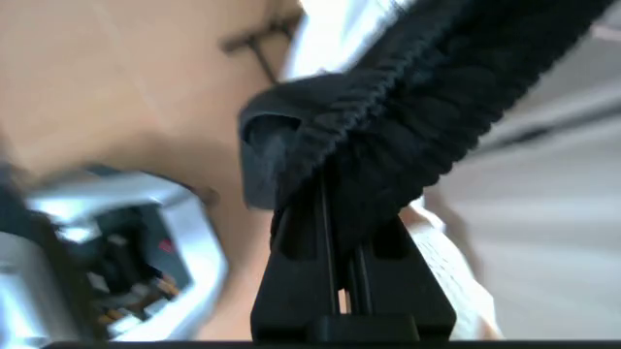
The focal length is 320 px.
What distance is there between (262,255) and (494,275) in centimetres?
92.4

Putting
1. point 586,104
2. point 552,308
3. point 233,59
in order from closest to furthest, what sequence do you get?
1. point 586,104
2. point 552,308
3. point 233,59

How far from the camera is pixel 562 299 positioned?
996 millimetres

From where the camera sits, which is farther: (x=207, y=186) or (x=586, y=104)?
(x=207, y=186)

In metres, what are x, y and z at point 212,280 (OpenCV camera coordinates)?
(-0.285, 0.312, 0.928)

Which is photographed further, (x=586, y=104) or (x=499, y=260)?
(x=499, y=260)

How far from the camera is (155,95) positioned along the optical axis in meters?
1.201

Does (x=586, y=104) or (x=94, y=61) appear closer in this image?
(x=586, y=104)

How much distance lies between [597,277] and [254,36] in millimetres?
1423

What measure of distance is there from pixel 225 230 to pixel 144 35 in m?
0.822

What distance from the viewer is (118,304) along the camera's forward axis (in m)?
0.891

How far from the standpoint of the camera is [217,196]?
1.209m

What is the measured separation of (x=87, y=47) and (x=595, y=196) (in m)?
1.654

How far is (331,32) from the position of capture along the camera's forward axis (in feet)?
2.153

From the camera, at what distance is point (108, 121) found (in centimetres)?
114.5

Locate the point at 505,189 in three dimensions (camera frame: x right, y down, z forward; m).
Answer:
(0.620, 0.047, 0.995)

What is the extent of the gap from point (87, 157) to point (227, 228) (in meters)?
0.554

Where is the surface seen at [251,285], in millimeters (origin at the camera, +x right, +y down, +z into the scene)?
(-216, 420, 1196)

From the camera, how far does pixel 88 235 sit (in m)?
0.906

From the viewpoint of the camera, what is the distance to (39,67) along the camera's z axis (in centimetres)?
110.6

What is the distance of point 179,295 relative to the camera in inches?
36.95

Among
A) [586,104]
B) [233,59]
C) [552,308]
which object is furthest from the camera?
[233,59]

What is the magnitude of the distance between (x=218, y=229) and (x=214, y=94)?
532mm
